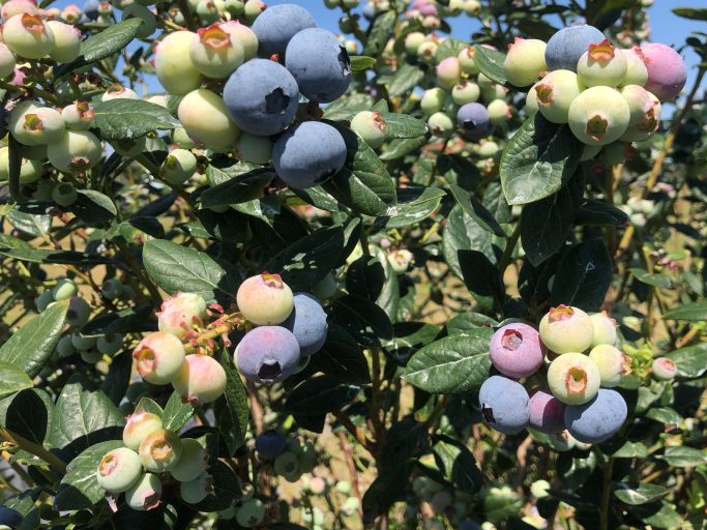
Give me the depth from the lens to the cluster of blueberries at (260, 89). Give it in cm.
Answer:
15.8 cm
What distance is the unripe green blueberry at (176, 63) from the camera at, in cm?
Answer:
16.7 cm
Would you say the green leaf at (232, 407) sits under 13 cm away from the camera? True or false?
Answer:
false
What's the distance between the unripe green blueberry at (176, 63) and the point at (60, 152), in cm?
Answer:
5.9 cm
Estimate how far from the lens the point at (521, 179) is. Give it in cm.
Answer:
18.3 cm
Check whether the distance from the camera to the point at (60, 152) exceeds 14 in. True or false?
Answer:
false
